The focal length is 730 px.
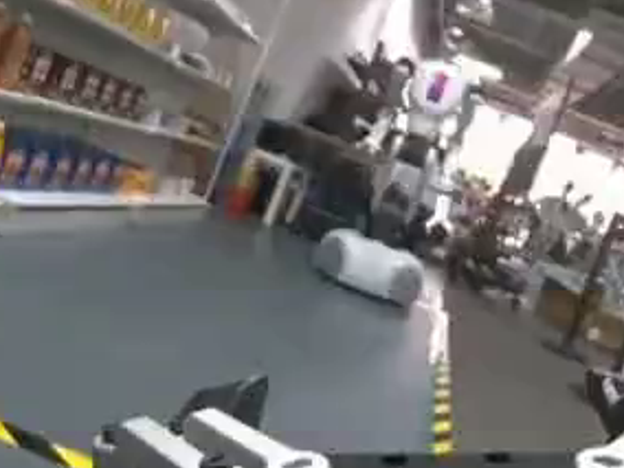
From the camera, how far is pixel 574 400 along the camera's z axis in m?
3.235

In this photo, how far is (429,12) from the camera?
7261mm

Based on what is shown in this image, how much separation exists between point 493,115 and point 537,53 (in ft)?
2.832

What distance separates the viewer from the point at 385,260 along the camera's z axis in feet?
13.683

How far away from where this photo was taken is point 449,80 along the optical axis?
405.7 centimetres

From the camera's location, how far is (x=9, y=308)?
1.873m

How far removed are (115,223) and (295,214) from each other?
8.210 ft

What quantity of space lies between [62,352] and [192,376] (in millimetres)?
306

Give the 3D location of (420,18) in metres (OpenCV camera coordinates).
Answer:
(1.119, -2.191, 7.286)

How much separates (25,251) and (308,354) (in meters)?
0.994

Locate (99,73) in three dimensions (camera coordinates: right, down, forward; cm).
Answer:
(-83.6, -64.2, 301.1)

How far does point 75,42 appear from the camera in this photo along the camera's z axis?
2.786m

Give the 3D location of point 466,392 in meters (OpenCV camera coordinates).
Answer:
(0.588, 0.595, 2.705)

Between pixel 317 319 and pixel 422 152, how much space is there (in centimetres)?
161.6

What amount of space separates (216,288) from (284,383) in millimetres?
998

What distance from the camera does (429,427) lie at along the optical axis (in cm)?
208.7

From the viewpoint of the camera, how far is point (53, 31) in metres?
2.624

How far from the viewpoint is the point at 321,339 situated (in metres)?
2.748
